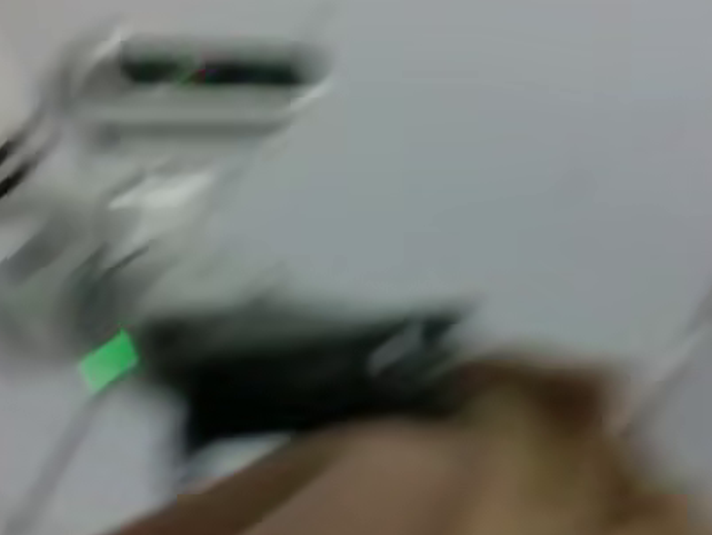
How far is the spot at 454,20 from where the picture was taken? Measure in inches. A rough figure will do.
30 in.

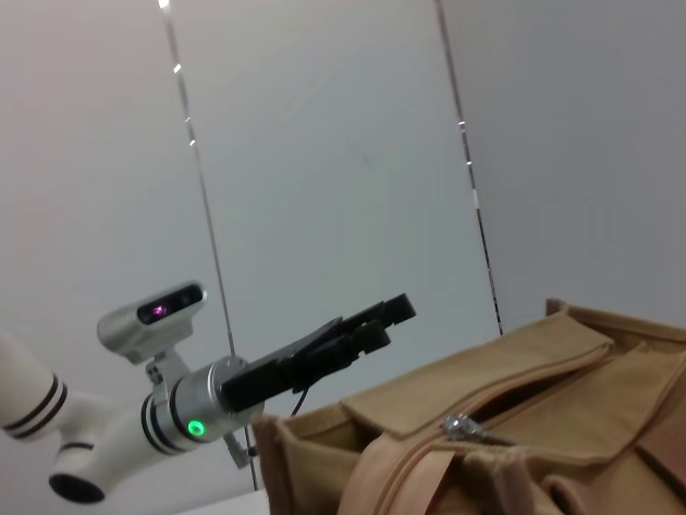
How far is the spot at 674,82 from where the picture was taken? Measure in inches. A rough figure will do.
27 in.

